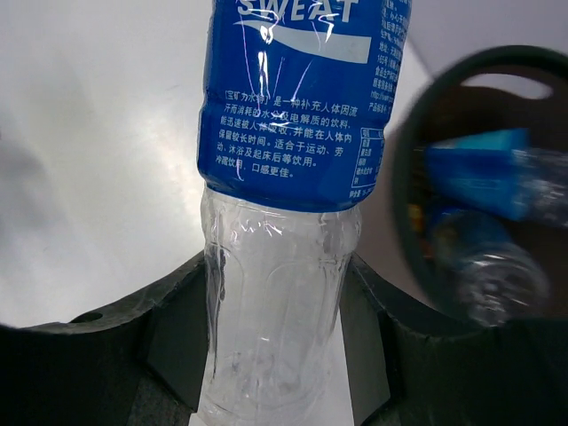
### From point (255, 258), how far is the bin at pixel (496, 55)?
Measured in 3D, the distance from point (255, 258) to the bin at pixel (496, 55) is 20.8 centimetres.

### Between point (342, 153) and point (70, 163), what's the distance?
The vector from point (342, 153) to point (70, 163) has a length of 40.6 centimetres.

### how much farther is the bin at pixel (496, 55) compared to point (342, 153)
The bin at pixel (496, 55) sits deeper in the scene than point (342, 153), by 12.5 centimetres.

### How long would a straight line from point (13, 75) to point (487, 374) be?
The 3D distance between point (13, 75) and point (487, 374) comes to 52.9 centimetres.

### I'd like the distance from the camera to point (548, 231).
Point (548, 231) lies at roughly 29.9 centimetres from the camera.

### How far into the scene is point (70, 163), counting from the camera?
The camera sees point (70, 163) at a depth of 39.7 centimetres.

